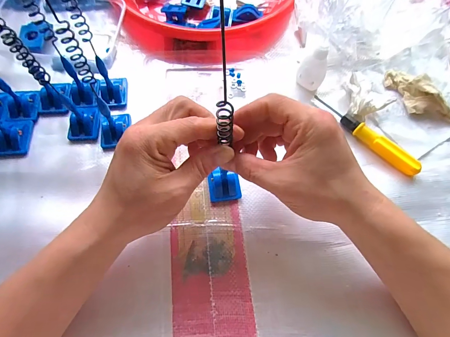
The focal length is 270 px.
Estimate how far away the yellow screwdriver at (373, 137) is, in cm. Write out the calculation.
Opposite edges: (315, 95), (418, 173)
Physical size parallel to the image plane ≈ 15.6 cm
Size in pixels = √((418 - 315)² + (173 - 95)²) = 129 px
Depth = focal length × physical size / size in pixels = 270 × 15.6 / 129 = 32.7 cm
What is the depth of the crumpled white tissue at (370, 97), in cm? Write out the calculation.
Opposite edges: (350, 97), (396, 97)
Physical size parallel to the image plane ≈ 5.8 cm
Size in pixels = 396 - 350 = 46 px
Depth = focal length × physical size / size in pixels = 270 × 5.8 / 46 = 34.0 cm
